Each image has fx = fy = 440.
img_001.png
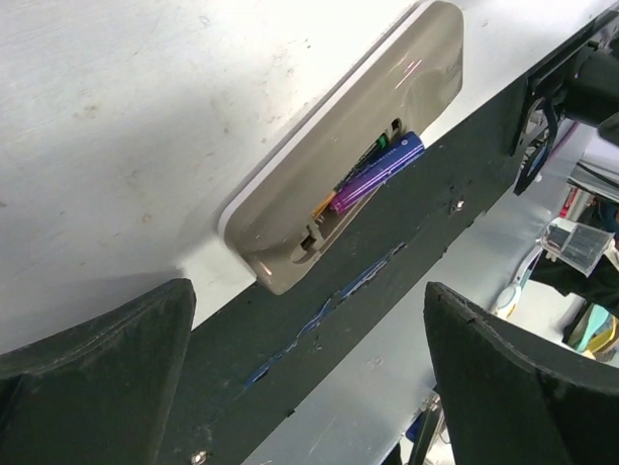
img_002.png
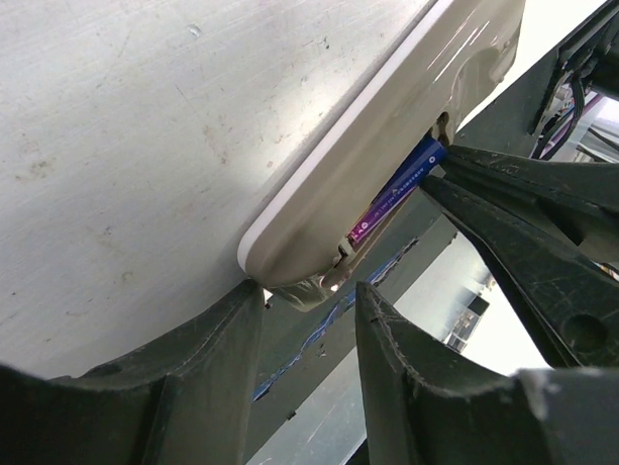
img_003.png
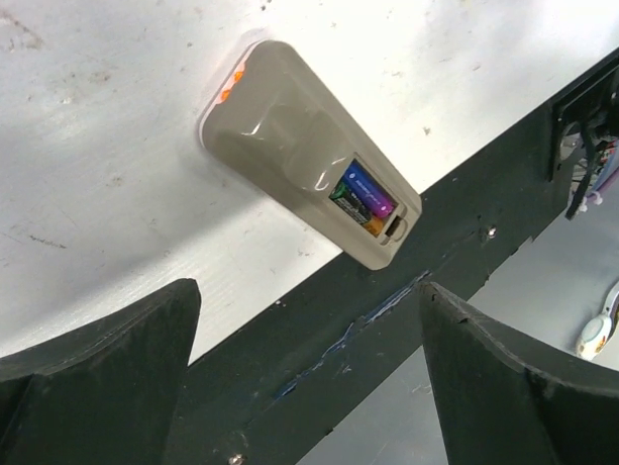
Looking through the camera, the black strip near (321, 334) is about 258 millimeters away.
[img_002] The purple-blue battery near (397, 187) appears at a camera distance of 144 millimeters.
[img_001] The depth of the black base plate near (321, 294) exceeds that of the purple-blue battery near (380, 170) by 68 millimeters.
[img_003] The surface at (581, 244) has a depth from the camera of 503 millimeters.
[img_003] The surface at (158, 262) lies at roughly 176 millimeters from the camera.
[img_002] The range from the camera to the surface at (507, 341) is 766 millimeters.
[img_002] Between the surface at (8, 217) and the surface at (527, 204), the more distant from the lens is the surface at (527, 204).
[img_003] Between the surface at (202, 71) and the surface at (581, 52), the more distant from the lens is the surface at (581, 52).
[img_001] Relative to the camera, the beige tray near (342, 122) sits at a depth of 153 millimeters.
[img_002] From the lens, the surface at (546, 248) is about 104 millimeters away.
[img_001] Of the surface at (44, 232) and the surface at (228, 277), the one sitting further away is the surface at (228, 277).
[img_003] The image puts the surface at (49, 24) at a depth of 127 millimeters.
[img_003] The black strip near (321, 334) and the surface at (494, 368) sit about 182 millimeters from each other.
